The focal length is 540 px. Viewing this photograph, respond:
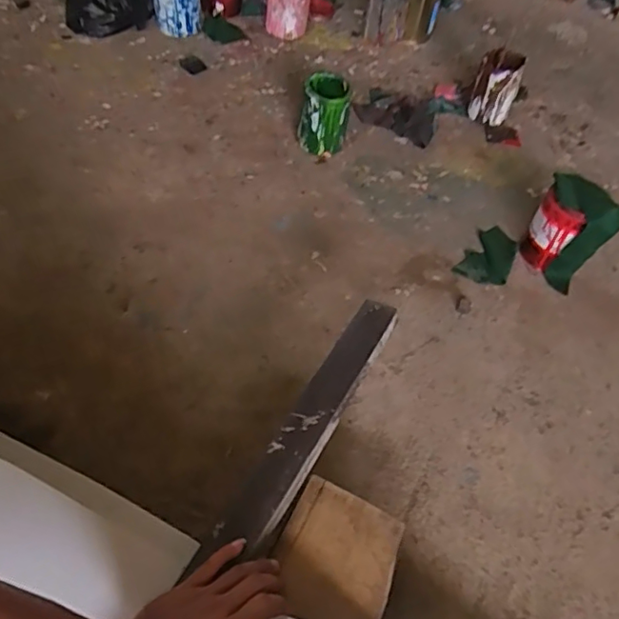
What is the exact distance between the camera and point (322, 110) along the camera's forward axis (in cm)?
102.7

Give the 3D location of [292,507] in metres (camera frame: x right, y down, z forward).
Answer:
(-0.019, 0.221, 0.603)

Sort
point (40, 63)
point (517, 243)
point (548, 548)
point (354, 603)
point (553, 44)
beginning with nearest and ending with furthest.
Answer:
point (354, 603)
point (548, 548)
point (517, 243)
point (40, 63)
point (553, 44)

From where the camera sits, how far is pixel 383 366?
839 millimetres

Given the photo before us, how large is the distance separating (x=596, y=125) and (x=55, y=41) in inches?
49.20

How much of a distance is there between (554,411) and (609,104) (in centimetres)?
88.9

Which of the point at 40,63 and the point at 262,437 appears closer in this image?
the point at 262,437

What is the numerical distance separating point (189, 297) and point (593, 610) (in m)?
0.699

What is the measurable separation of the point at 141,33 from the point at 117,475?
1.038m

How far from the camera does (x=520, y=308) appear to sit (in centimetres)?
93.1

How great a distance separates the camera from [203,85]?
120.2cm

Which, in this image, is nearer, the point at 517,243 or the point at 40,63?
the point at 517,243

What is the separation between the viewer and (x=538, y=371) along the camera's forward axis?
2.808ft

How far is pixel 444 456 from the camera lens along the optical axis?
765mm

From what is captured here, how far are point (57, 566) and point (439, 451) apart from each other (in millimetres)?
497

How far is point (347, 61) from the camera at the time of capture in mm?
1306

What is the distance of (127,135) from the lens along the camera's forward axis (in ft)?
3.559

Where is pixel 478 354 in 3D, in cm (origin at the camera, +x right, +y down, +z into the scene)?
(27.2, 7.3, 86.8)

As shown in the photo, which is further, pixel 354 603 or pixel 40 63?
pixel 40 63

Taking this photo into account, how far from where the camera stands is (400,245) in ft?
3.253

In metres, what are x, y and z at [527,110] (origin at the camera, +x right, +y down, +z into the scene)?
(0.506, -0.461, 1.254)

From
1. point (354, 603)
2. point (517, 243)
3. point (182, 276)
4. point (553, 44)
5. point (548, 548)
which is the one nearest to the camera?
point (354, 603)

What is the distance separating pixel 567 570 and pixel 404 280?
491 mm
